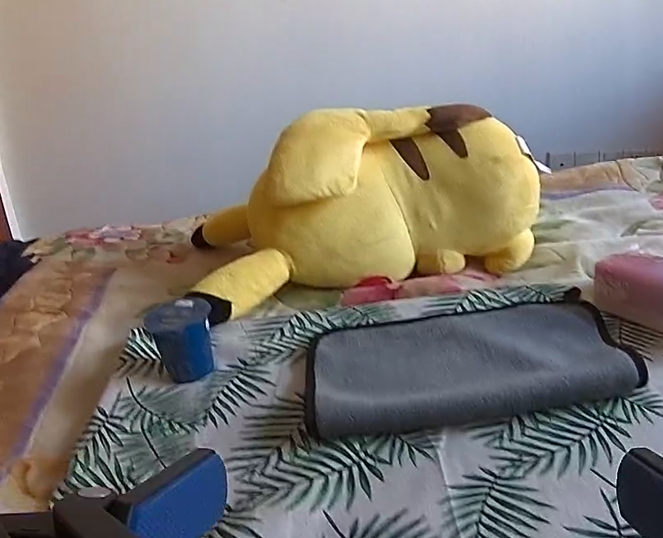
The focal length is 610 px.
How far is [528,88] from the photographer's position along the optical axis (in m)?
1.682

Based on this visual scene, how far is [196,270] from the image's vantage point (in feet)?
2.898

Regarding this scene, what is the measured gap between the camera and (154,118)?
1743 mm

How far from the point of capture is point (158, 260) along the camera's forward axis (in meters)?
0.930

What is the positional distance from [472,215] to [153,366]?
42.7cm

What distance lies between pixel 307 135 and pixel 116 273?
1.190ft

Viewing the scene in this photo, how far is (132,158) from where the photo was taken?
5.882 feet

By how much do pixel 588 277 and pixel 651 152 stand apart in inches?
50.29

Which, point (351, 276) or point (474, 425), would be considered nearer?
point (474, 425)

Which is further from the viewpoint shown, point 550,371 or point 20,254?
point 20,254

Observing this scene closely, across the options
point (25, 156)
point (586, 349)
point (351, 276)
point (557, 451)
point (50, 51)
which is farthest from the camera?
point (25, 156)

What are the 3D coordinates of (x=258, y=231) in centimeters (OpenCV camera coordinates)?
(-9.3, -4.8, 77.5)

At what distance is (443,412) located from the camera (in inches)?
18.60

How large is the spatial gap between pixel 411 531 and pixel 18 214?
1900 millimetres

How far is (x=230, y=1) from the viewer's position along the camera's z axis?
5.256 feet

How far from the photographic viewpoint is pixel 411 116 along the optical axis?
762 millimetres

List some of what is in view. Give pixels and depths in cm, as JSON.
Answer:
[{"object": "palm-leaf cloth", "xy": [421, 532], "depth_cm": 37.4}, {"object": "yellow plush toy", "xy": [396, 206], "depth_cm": 75.9}, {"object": "blue cylinder", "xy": [185, 340], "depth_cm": 56.6}, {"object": "grey towel", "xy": [462, 365], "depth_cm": 53.6}]

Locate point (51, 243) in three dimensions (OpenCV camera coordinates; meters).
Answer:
(-0.492, -0.050, 0.984)
